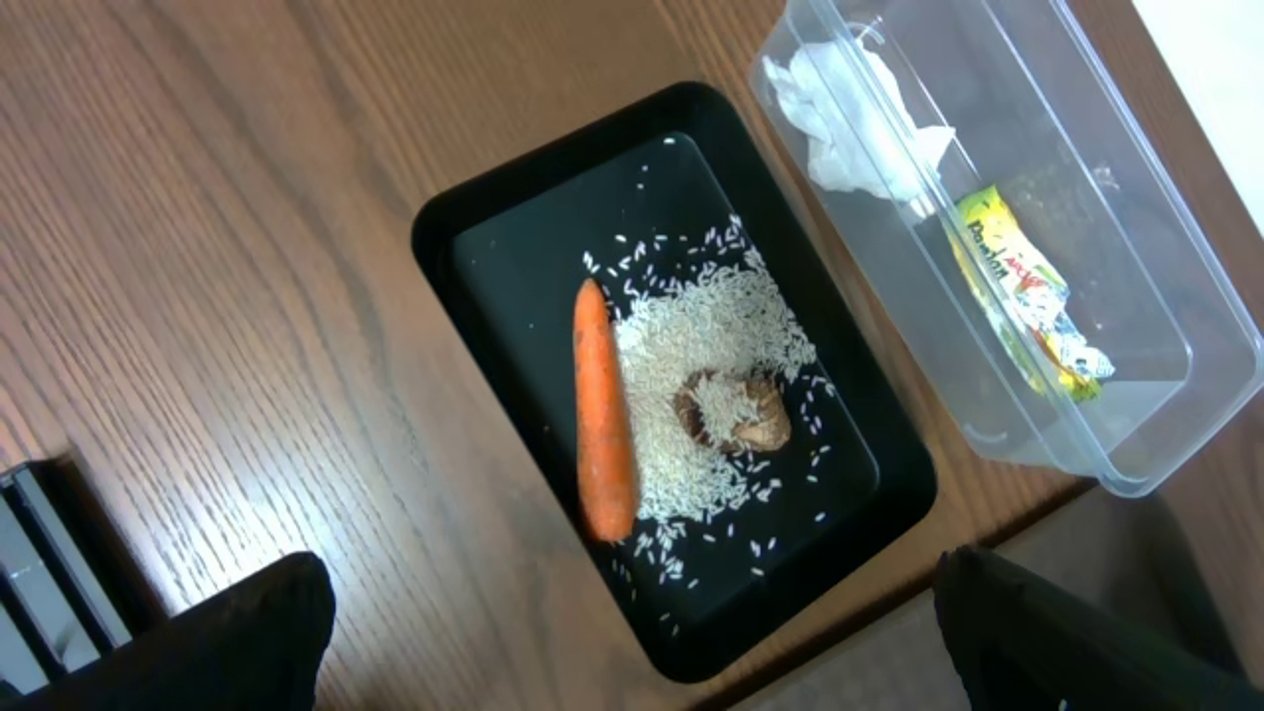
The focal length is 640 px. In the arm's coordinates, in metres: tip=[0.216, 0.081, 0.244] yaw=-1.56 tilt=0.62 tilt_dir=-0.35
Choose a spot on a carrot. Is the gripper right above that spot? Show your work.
Carrot: at (603, 411)
Spot straight below the gripper: (515, 474)
Error right in the image ≈ 0.041 m
Error up in the image ≈ 0.033 m
Image right, in the arm's axes = (cos(yaw), sin(yaw)) = (cos(-1.56), sin(-1.56)) = (0.011, -1.000)
Image up, in the arm's axes = (-sin(yaw), cos(yaw)) = (1.000, 0.011)
Move = error right * image right + error up * image up = 0.041 * (0.011, -1.000) + 0.033 * (1.000, 0.011) = (0.033, -0.041) m
Goal = tip + move = (0.216, 0.081) + (0.033, -0.041) = (0.249, 0.040) m
Length of the move = sqrt(0.033^2 + (-0.041)^2) = 0.053 m
Lined up (within 0.02 m)? 0.053 >= 0.02, so no
